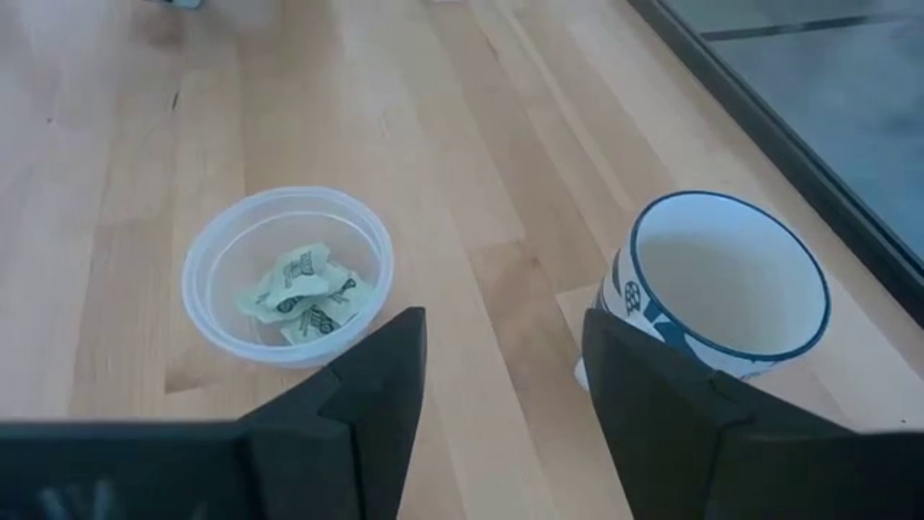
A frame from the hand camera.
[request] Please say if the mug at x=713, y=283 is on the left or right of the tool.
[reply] Right.
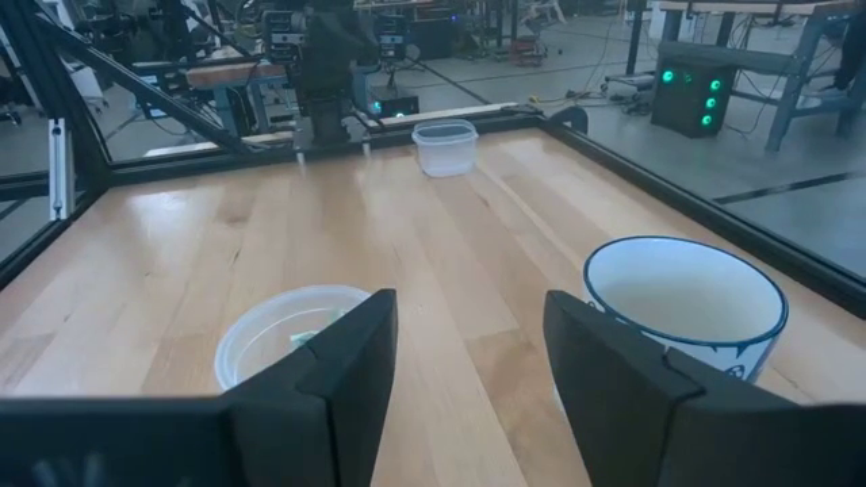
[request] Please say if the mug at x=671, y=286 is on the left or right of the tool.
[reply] Right.
